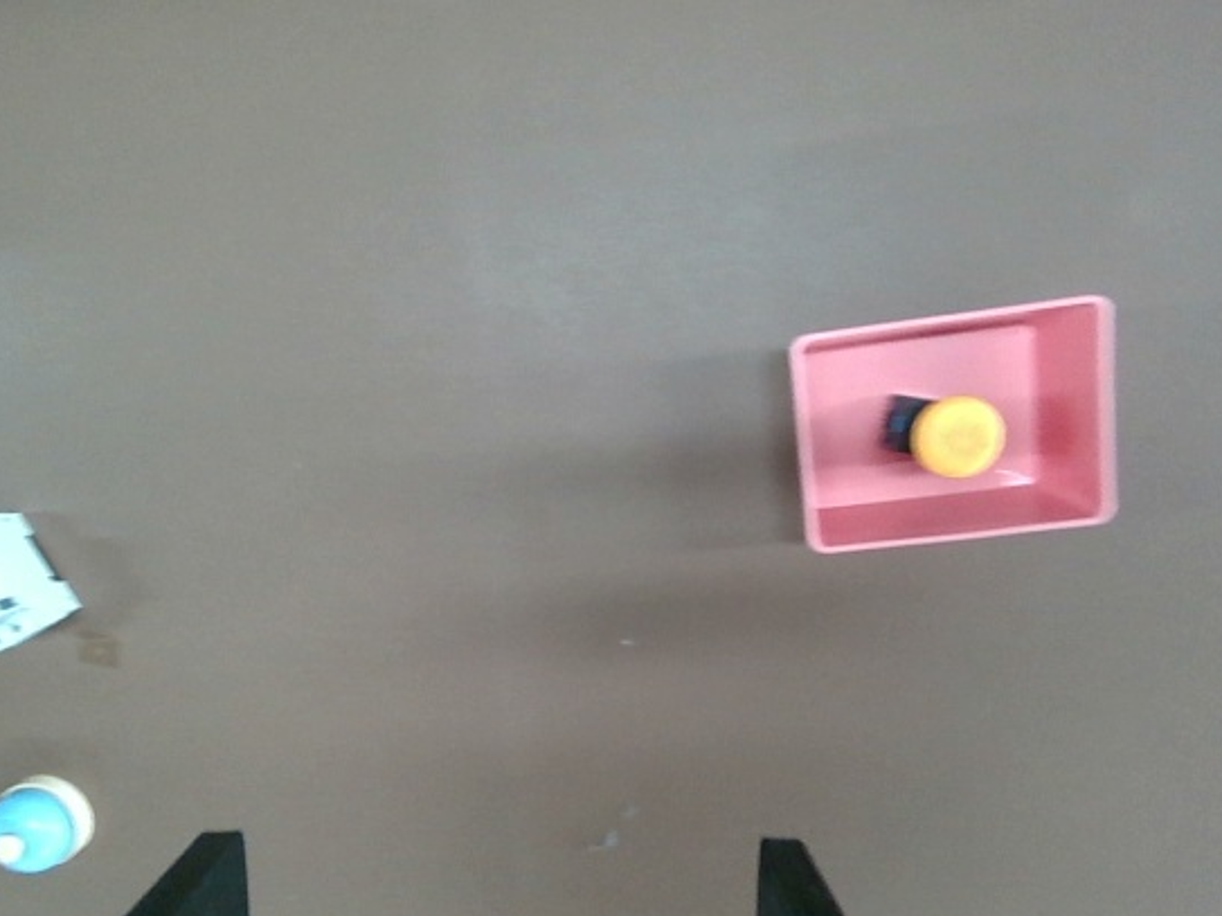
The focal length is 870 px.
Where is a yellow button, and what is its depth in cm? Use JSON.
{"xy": [959, 433], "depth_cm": 40.6}
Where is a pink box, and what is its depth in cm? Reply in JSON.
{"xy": [1029, 358], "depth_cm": 47.2}
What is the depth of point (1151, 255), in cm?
45.6
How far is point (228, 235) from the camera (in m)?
0.512
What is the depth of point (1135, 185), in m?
0.450
